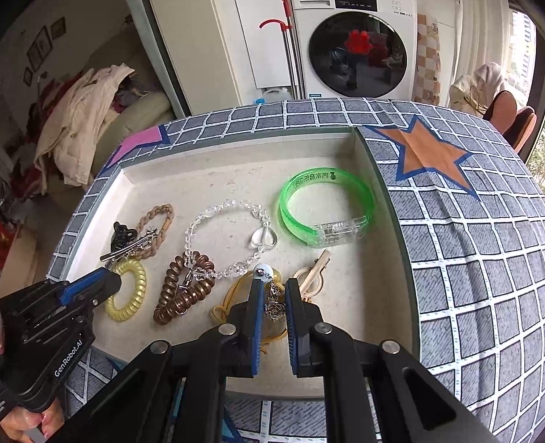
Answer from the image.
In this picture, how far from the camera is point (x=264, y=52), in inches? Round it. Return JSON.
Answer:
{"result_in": 36}
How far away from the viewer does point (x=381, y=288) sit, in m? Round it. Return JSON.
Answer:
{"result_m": 0.13}
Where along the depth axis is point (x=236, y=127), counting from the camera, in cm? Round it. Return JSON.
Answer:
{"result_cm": 29}
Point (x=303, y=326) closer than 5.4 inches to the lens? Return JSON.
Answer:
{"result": true}
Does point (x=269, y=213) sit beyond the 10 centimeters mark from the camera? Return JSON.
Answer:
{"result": true}
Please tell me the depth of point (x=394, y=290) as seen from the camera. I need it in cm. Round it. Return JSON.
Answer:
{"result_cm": 11}
